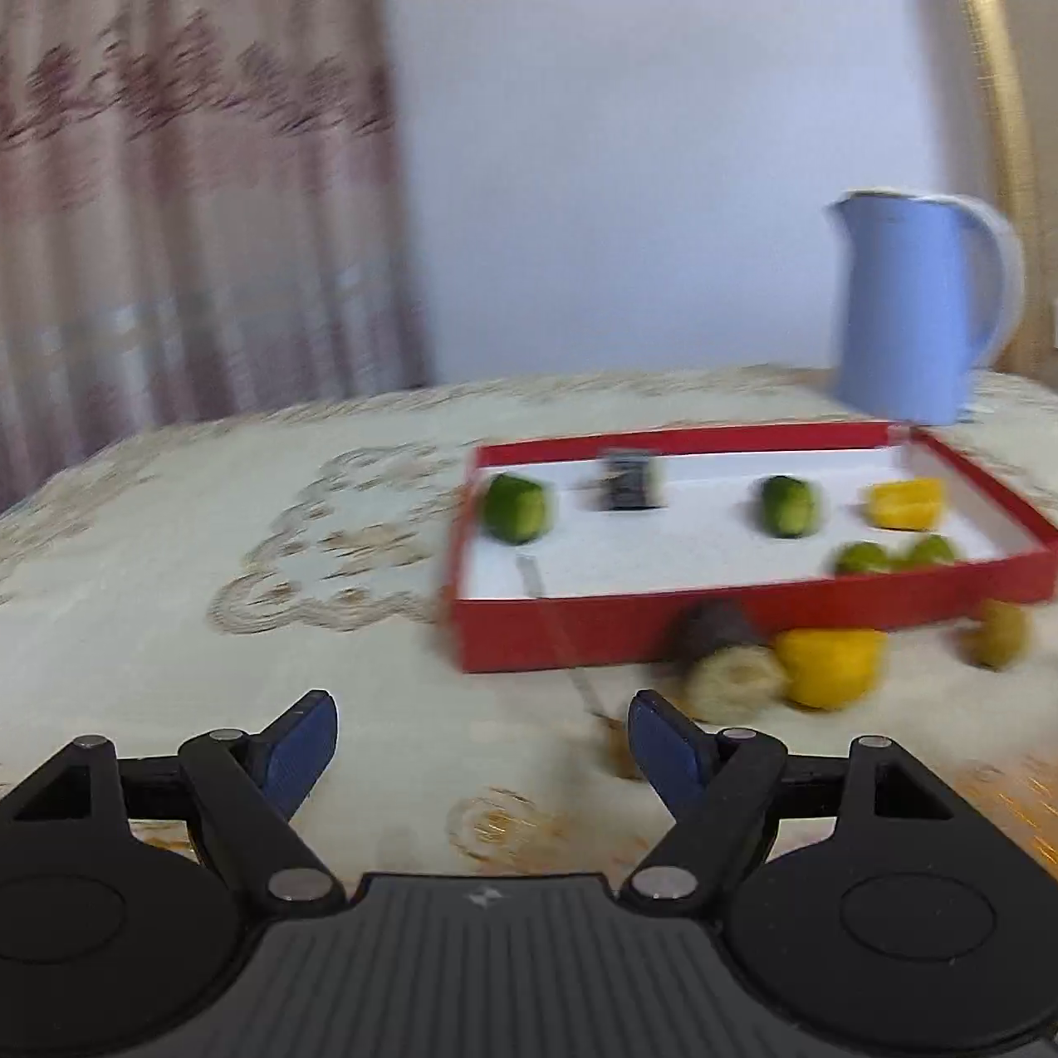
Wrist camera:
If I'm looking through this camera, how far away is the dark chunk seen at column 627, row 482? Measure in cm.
34.4
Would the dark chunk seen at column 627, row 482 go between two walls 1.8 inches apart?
Yes.
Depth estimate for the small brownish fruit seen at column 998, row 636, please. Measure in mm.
188
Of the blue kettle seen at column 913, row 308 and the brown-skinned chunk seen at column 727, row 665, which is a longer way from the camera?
blue kettle
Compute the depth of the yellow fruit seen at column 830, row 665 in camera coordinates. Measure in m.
0.193
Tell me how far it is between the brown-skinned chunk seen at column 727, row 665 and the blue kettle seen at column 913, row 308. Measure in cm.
49.4
